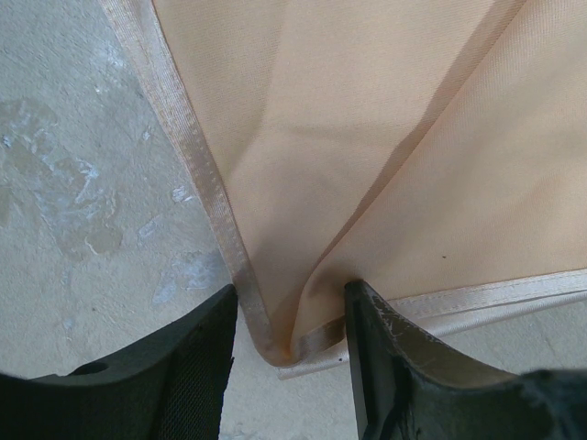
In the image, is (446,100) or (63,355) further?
(63,355)

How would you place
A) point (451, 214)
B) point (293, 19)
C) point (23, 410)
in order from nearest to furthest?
point (23, 410) → point (293, 19) → point (451, 214)

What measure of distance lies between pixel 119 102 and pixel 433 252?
11.7cm

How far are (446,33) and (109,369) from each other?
0.120 metres

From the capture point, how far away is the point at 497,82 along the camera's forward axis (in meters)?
0.115

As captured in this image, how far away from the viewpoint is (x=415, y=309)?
149 mm

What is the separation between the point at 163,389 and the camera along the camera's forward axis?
0.073 m

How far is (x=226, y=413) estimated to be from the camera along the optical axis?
18.2 cm

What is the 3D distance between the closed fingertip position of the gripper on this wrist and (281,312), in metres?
0.012

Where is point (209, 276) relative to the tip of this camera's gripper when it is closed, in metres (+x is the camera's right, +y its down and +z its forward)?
(-0.033, -0.005, 0.003)

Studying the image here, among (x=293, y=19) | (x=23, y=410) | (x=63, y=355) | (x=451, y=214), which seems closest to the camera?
(x=23, y=410)

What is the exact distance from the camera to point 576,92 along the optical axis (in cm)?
11.7

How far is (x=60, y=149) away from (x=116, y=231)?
32 millimetres

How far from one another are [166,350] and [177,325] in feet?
0.059

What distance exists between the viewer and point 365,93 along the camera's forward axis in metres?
0.121

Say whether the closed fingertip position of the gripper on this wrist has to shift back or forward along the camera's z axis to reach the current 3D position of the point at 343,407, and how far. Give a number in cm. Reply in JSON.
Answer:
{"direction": "forward", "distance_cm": 3.1}

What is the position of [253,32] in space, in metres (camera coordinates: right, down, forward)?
(-0.011, -0.054, 0.115)

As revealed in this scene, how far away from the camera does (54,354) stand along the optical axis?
0.555 ft

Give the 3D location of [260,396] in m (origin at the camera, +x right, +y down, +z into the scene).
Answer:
(-0.015, 0.079, 0.177)

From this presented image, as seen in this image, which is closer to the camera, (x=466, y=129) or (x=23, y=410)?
(x=23, y=410)

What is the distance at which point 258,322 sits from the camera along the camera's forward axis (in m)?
0.152

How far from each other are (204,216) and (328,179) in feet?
0.150

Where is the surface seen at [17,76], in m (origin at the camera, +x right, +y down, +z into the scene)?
(-0.084, -0.044, 0.124)

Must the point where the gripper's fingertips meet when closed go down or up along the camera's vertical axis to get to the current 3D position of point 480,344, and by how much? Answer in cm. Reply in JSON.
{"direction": "down", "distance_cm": 2.6}

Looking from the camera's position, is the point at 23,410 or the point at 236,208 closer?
the point at 23,410

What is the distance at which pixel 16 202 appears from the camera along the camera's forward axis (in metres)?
0.141

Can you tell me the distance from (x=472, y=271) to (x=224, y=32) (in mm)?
118
